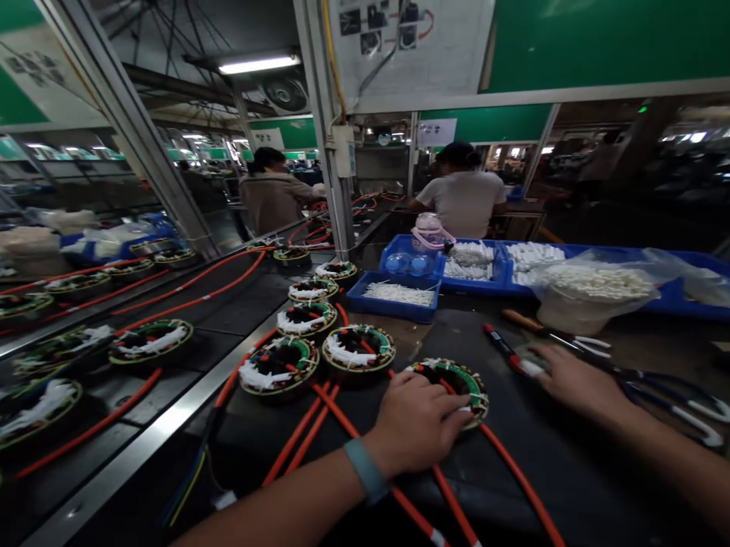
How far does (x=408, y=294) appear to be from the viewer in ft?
1.92

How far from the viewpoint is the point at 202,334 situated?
0.53 m

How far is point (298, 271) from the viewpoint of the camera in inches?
32.30

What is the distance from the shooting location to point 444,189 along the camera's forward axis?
49.16 inches

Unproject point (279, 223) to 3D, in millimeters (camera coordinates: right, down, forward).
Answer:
(-602, -472, 1718)

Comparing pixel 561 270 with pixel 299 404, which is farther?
pixel 561 270

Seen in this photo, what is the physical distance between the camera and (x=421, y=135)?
171.0cm

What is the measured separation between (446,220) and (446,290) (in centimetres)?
90.0

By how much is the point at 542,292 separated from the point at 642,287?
0.14 m

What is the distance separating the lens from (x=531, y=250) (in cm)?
61.3

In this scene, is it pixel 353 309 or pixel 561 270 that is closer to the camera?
pixel 561 270

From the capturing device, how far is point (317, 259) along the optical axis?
0.90 meters

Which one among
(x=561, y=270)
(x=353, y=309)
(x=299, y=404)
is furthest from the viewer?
(x=353, y=309)

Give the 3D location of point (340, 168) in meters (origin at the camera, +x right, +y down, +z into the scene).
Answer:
(-0.058, -0.330, 0.566)

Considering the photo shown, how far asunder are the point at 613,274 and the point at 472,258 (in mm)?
335

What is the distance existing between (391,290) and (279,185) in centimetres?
142.2

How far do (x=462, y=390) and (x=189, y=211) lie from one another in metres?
1.01

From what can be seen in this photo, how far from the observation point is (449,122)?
5.694ft

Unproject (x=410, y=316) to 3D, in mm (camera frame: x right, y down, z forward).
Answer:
(101, 125, 516)

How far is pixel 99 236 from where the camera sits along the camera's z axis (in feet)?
2.81

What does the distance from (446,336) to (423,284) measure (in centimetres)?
17.5

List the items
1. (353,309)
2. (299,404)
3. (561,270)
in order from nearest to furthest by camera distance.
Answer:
(299,404) → (561,270) → (353,309)
